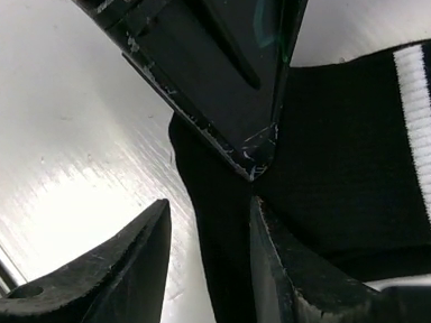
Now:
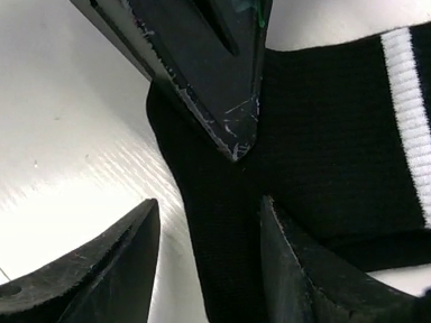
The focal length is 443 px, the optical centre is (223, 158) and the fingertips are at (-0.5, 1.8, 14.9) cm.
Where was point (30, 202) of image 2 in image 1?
[38, 196]
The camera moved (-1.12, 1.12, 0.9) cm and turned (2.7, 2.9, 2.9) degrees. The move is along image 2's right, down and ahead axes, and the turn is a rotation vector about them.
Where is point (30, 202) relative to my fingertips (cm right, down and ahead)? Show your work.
Match in image 1: (38, 196)
Lens distortion: small
Without the rotation = (38, 196) rotated by (-2.7, -2.9, -2.9) degrees = (13, 228)
Shift in y = 228 − 202 = 26 px
Pixels from centre = 228 − 158 = 70 px
Depth = (focal length × move down − pixels from centre × move ahead) ÷ shift = (443 × 1.12 − 70 × 0.9) ÷ 26 = (496.16 − 63) ÷ 26 = 433.16 ÷ 26 = 16.7 cm
Right of the camera = (x − centre x) × depth ÷ focal length = (30 − 223) × 16.7 ÷ 443 = -7.3 cm
Down from the camera = (y − centre y) × depth ÷ focal length = (202 − 158) × 16.7 ÷ 443 = 1.7 cm
From the fingertips = (right, down, depth) − fingertips = (-7.3, 1.7, 16.7) − (-0.5, 1.8, 14.9) = (-6.8, -0.1, 1.8) cm
Would the fingertips close on that exact spot? no
